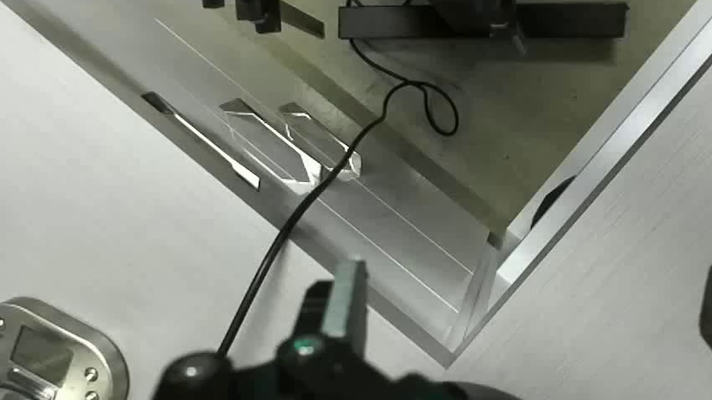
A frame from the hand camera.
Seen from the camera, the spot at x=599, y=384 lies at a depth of 19.6 in.
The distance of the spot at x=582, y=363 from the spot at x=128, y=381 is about 20.0 in.
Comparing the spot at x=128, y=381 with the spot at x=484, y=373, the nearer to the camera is the spot at x=484, y=373.
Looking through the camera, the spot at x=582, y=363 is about 19.7 in away.
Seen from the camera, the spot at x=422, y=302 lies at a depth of 26.0 in.
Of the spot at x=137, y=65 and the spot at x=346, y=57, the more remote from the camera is the spot at x=346, y=57.
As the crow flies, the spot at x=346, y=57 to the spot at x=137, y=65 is 32.4 in.
